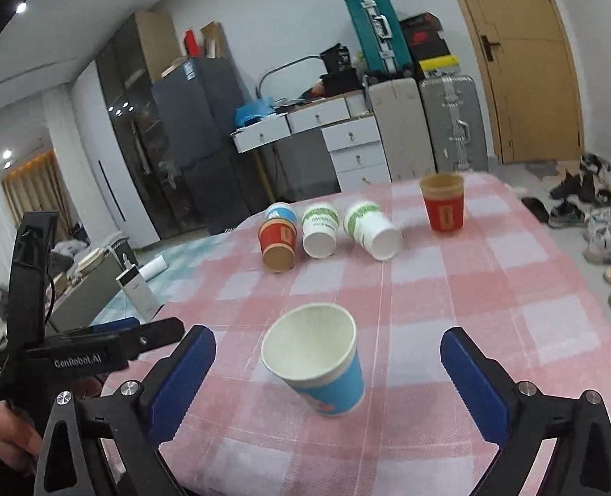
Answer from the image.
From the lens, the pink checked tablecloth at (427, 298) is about 29.3 cm away.
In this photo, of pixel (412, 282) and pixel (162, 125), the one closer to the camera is pixel (412, 282).
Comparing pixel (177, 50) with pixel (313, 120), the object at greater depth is pixel (177, 50).
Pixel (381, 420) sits 18.9 cm from the camera.
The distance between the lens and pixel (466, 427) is 15.1 cm.
